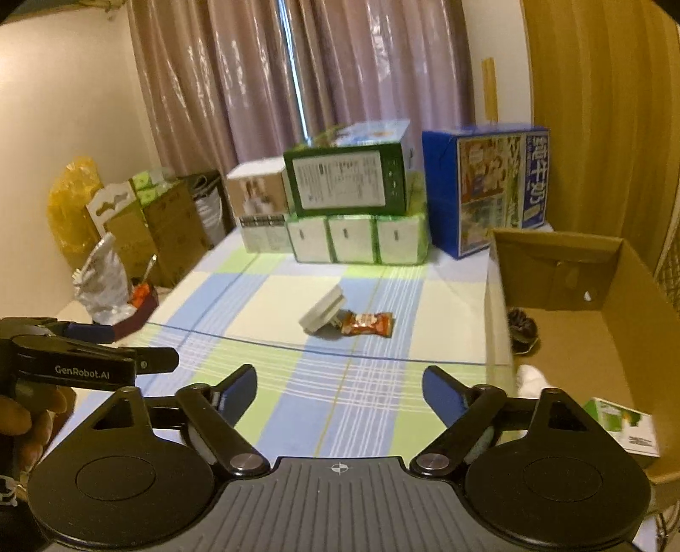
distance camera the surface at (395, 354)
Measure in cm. Its depth is about 41.1 cm.
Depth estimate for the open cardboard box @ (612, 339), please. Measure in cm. Its depth is about 33.4 cm.
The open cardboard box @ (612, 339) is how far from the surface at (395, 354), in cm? About 33.3 cm, straight-line.
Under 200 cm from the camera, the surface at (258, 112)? yes
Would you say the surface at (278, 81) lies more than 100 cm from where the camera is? yes
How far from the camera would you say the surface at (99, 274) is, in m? That's 0.995 m.
